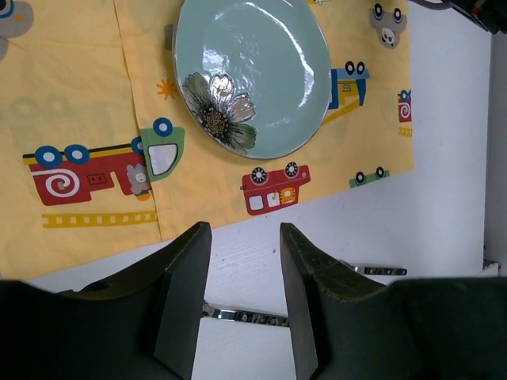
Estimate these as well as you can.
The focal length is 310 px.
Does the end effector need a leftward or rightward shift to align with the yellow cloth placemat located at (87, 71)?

Left

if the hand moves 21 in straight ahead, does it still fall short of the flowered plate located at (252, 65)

No

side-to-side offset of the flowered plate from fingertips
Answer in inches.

Right: 0.1 in

